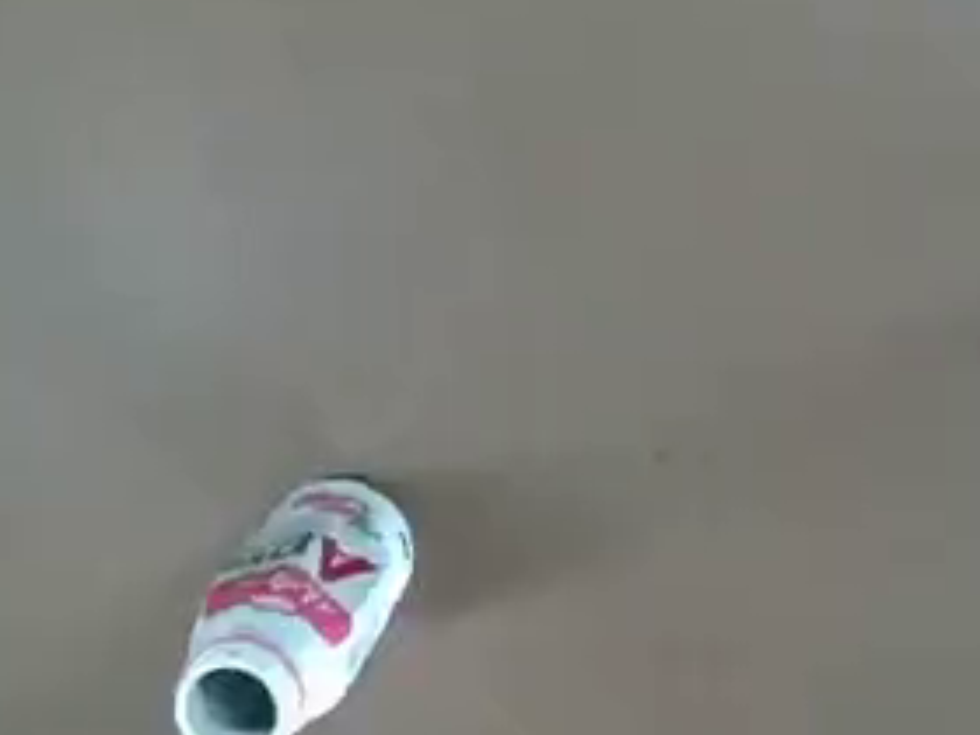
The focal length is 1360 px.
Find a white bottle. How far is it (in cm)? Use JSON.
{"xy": [299, 607], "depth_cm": 46.4}
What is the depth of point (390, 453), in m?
0.61
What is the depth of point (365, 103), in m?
0.59
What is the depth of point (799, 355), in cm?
59.7
